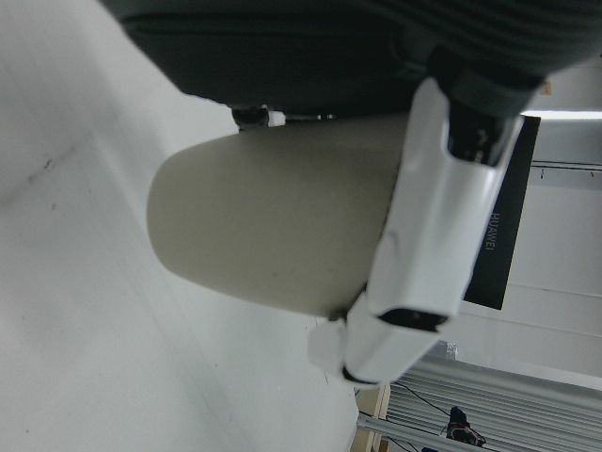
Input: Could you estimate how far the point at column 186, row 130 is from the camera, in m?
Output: 0.375m
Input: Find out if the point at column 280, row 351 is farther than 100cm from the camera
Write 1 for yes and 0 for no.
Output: 0
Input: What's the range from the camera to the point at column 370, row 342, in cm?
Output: 9.5cm
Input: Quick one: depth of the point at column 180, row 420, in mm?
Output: 412mm
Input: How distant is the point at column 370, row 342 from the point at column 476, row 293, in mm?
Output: 1062mm
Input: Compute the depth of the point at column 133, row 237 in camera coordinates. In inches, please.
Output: 12.9in
